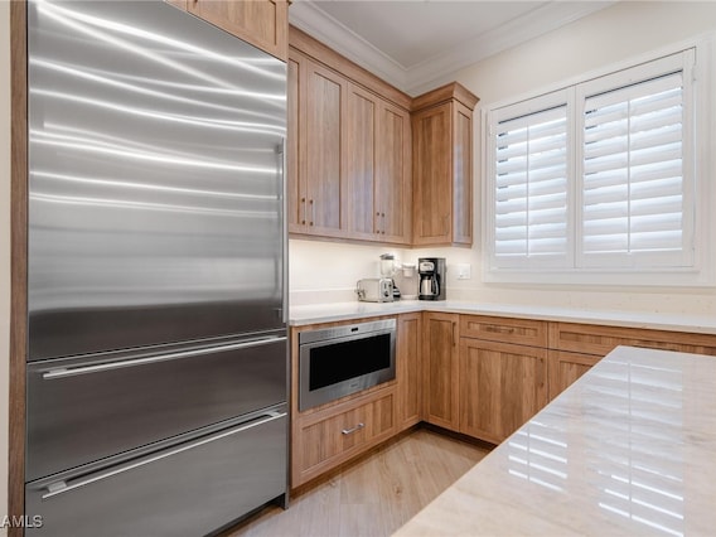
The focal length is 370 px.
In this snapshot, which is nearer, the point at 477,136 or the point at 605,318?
the point at 605,318

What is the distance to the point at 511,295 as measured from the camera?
285 centimetres

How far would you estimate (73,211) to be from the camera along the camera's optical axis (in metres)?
1.23

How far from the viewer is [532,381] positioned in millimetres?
2232

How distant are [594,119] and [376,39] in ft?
5.67

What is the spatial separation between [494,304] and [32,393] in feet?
8.78

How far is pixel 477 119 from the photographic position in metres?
3.06

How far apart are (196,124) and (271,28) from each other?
71 cm

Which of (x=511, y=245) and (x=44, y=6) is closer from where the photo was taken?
(x=44, y=6)

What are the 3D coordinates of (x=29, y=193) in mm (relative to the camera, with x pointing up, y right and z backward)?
(233, -1019, -1153)

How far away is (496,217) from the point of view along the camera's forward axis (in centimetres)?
295

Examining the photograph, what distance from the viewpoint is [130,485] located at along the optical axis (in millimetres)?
1345

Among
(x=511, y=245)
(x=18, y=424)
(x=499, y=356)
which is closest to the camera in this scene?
(x=18, y=424)

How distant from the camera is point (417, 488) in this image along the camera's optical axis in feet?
6.72

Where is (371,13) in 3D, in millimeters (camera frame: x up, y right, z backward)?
(1829, 96, -2652)

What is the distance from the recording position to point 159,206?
1.41 meters

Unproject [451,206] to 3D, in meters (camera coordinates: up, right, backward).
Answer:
(0.48, 0.73, -2.87)

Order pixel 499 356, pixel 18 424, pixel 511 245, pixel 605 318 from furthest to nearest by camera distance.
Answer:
pixel 511 245 → pixel 499 356 → pixel 605 318 → pixel 18 424

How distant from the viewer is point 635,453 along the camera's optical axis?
0.50 metres

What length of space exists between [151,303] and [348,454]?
143cm

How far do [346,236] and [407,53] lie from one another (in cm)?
180

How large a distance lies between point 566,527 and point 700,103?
9.07 ft

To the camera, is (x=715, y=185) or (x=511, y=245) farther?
(x=511, y=245)
